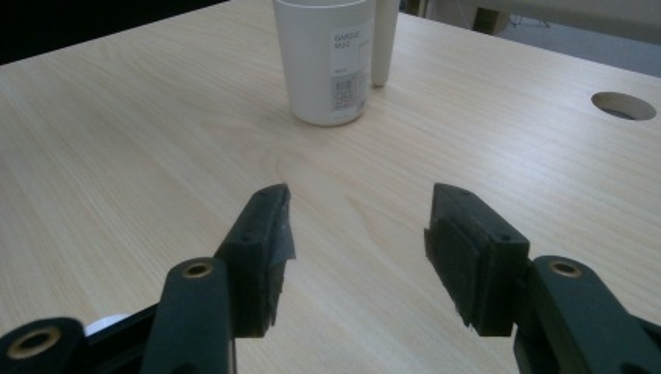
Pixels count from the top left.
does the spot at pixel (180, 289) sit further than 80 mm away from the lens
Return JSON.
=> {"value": false}
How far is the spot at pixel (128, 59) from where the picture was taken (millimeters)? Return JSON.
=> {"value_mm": 391}
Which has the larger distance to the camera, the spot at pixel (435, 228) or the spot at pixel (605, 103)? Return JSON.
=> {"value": "spot at pixel (605, 103)"}
